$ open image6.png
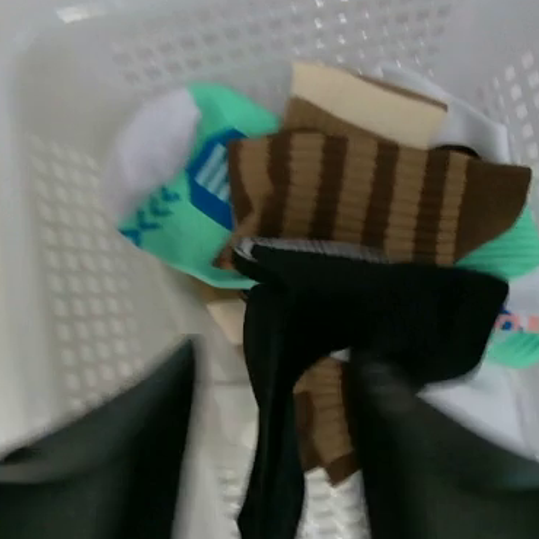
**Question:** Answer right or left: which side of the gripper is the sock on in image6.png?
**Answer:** left

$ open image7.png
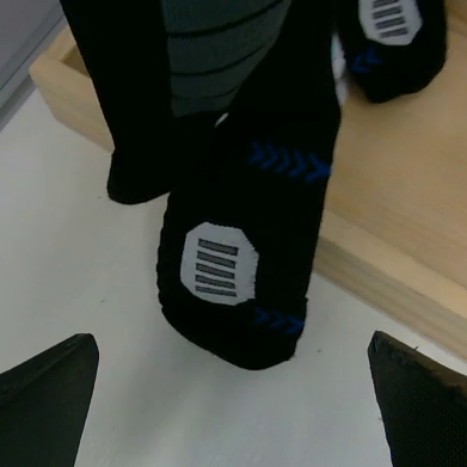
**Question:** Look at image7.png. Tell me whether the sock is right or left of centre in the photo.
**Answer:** right

